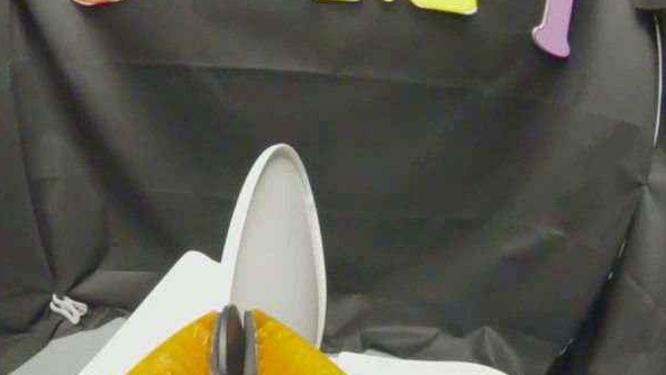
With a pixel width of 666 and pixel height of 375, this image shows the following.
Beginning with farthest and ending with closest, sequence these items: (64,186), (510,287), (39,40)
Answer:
(510,287) → (64,186) → (39,40)

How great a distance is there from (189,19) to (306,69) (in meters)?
0.325

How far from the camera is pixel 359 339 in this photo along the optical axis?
118.5 centimetres

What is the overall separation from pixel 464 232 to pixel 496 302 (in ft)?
1.081

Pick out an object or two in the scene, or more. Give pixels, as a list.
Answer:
- white oval plastic toilet lid (276, 239)

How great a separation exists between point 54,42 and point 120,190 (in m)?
0.551

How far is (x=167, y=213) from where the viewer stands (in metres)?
0.977

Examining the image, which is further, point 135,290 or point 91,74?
point 135,290

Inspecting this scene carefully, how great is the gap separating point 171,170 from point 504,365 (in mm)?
1326

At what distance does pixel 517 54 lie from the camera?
76.1cm

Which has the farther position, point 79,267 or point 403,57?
point 79,267

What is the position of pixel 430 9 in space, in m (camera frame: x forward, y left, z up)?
(0.726, -0.256, 0.458)

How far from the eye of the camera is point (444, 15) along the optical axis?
72.9 cm

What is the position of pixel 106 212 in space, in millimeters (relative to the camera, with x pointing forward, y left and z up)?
(968, 698, -100)

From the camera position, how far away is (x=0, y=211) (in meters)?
0.663

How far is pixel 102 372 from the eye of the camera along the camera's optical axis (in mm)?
242

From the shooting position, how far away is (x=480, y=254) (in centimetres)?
101.1

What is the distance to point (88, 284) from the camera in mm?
928
